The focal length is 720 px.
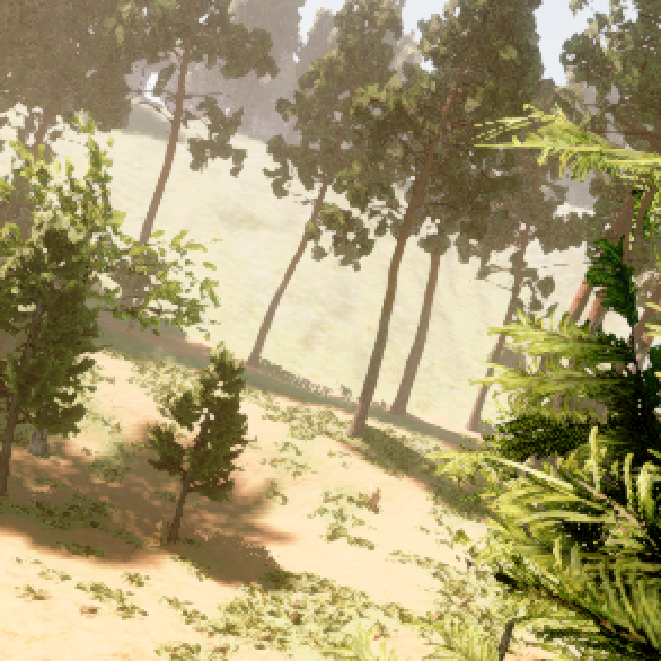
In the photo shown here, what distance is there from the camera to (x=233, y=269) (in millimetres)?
68770

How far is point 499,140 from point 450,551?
20362mm

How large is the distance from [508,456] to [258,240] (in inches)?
3054

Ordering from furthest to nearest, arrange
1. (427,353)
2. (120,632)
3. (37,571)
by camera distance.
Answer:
(427,353) > (37,571) > (120,632)

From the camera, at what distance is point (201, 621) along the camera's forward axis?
16.1m

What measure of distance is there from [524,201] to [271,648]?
3928cm

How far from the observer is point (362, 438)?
34.2m

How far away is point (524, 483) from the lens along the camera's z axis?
207cm

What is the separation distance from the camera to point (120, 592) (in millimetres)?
16576

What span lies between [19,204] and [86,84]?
11558mm

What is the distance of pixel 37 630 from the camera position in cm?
1367

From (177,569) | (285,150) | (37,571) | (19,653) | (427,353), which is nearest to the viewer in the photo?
(19,653)

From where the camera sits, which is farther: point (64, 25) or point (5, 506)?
point (64, 25)

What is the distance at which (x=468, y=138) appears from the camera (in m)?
34.3

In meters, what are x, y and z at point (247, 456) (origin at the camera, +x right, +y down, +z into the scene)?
(-3.60, 5.49, 30.16)

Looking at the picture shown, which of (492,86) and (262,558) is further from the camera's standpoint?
(492,86)

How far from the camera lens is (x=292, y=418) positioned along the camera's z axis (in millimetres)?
34245

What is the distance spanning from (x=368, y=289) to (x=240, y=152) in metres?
30.2

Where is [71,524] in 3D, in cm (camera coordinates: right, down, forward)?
(-771, 580, 2054)

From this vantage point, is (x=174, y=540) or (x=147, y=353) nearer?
(x=174, y=540)

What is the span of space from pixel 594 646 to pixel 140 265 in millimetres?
28325

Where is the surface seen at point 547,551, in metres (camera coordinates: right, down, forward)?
(0.59, 0.61, 1.94)

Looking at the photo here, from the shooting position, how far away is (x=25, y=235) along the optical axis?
42699 millimetres
